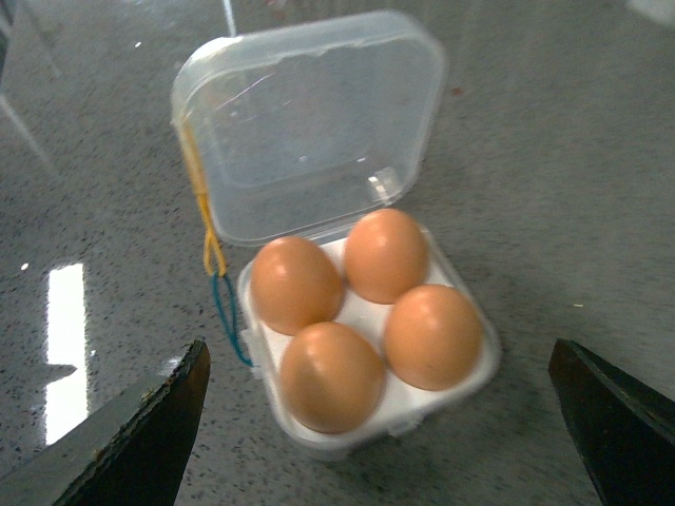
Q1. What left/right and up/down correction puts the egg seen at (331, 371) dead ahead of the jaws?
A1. Left: 0.010 m, down: 0.043 m.

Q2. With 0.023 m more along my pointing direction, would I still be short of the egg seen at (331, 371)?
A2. Yes.

